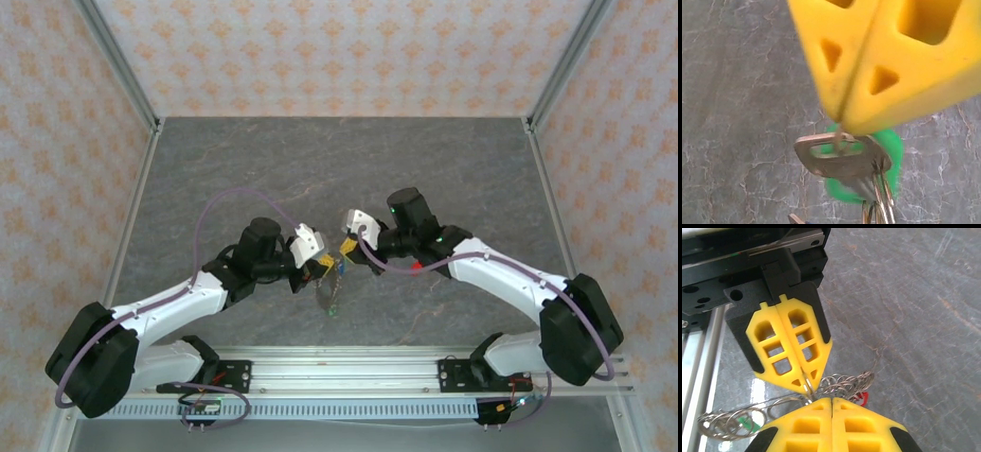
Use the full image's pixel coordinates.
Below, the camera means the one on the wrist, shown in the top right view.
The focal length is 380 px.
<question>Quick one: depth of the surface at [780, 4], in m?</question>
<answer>About 0.350 m from the camera.</answer>
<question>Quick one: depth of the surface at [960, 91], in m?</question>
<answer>About 0.076 m from the camera.</answer>
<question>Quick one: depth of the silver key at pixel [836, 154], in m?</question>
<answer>About 0.094 m from the camera.</answer>
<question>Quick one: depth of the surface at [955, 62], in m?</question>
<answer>About 0.064 m from the camera.</answer>
